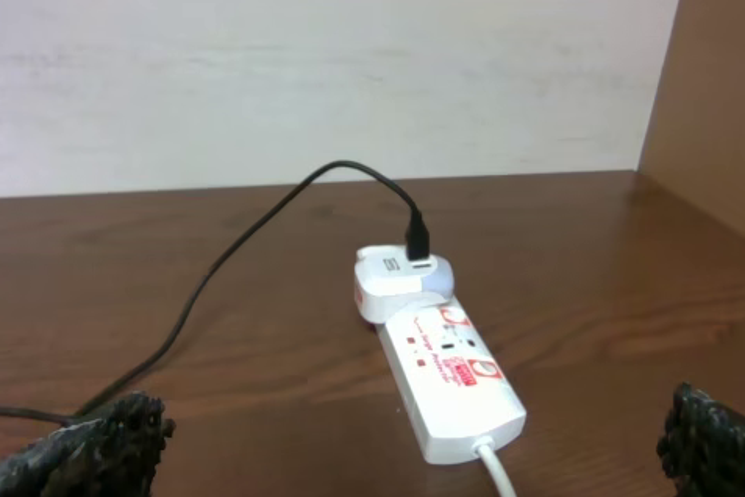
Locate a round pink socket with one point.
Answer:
Not found.
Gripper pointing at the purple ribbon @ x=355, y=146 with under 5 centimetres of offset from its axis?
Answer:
No purple ribbon visible.
